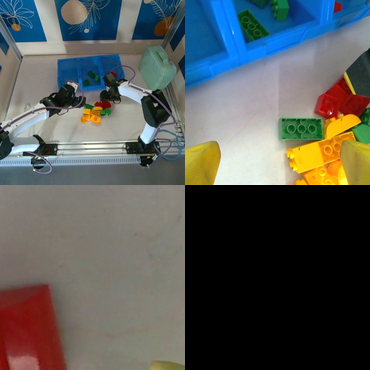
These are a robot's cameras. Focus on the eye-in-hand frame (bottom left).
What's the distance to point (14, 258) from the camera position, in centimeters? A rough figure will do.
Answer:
About 12 cm
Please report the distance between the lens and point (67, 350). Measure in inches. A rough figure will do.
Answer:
About 5 in
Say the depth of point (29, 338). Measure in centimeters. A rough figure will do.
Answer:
About 11 cm
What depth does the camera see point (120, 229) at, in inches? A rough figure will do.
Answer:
About 5 in
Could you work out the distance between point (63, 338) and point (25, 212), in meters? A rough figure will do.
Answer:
About 0.05 m
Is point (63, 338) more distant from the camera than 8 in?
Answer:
No
